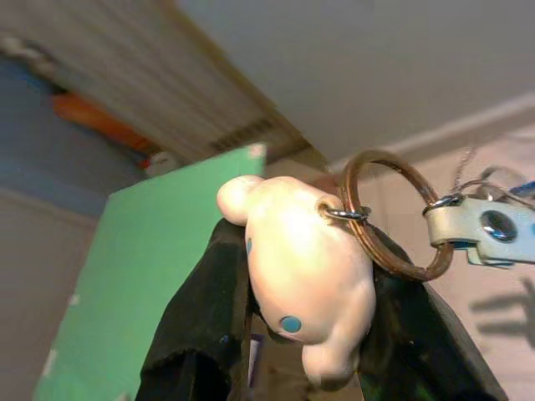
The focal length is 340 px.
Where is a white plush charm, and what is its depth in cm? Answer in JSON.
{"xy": [311, 275], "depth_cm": 6.2}
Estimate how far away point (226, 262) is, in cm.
6.9
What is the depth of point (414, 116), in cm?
83.0
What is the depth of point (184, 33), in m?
0.805
